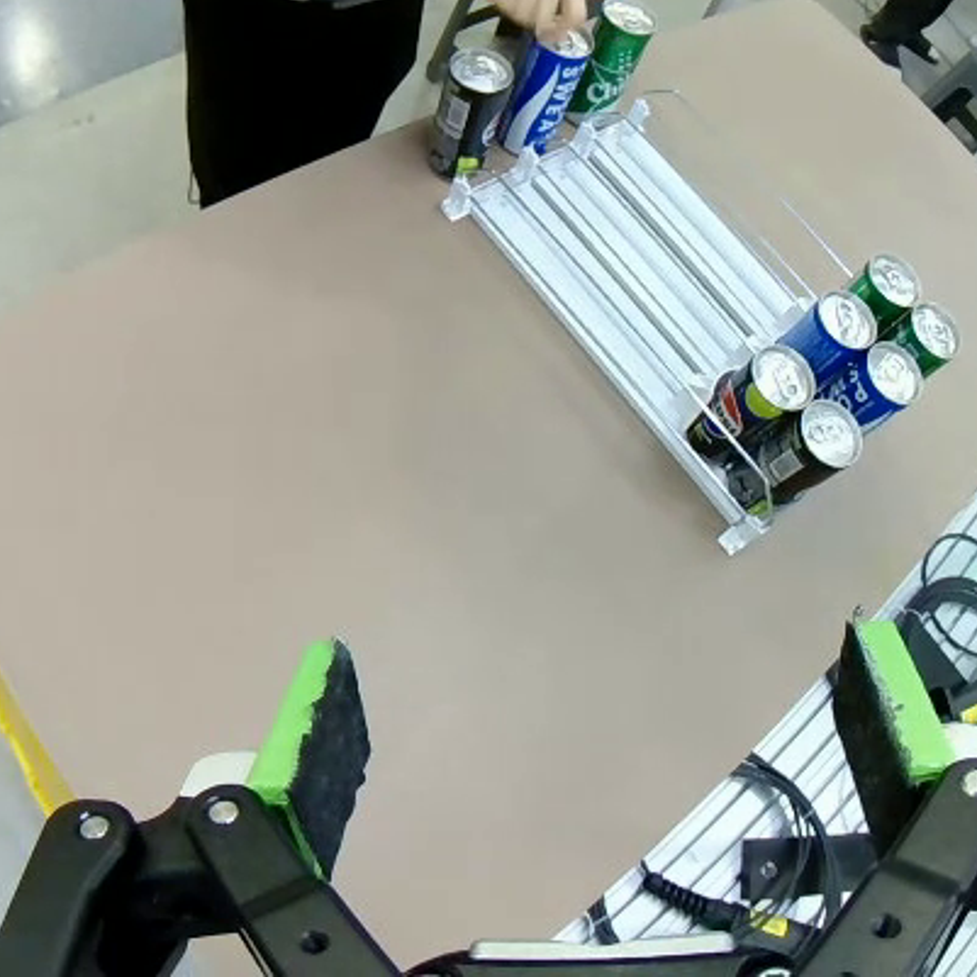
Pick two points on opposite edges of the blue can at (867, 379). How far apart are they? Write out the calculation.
Physical size ≈ 5.1 cm
Endpoints: (852, 360), (895, 413)
Size in the image = √((895 - 852)² + (413 - 360)²) = 68 px
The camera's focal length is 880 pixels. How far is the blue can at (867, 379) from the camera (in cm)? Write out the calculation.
Depth = focal length × physical size / size in the image = 880 × 5.1 / 68 = 66.0 cm
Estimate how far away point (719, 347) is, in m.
0.757
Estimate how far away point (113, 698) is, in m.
0.501
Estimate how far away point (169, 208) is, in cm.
166.9
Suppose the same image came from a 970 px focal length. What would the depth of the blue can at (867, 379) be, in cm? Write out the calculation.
Depth = focal length × physical size / size in the image = 970 × 5.1 / 68 = 72.8 cm
